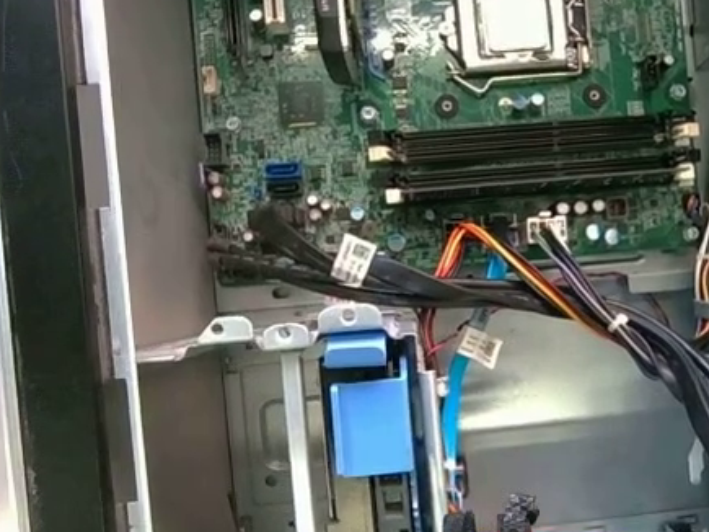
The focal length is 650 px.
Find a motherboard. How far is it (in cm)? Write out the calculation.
Location: (427, 59)
Edges: (200, 79), (687, 69)
Size in the image = √((687 - 200)² + (79 - 69)²) = 487 px
True size ≈ 24.3 cm
Distance = focal length × true size / size in the image = 650 × 24.3 / 487 = 32.4 cm
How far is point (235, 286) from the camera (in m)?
0.318
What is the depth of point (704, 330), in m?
0.301
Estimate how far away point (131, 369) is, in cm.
16.5
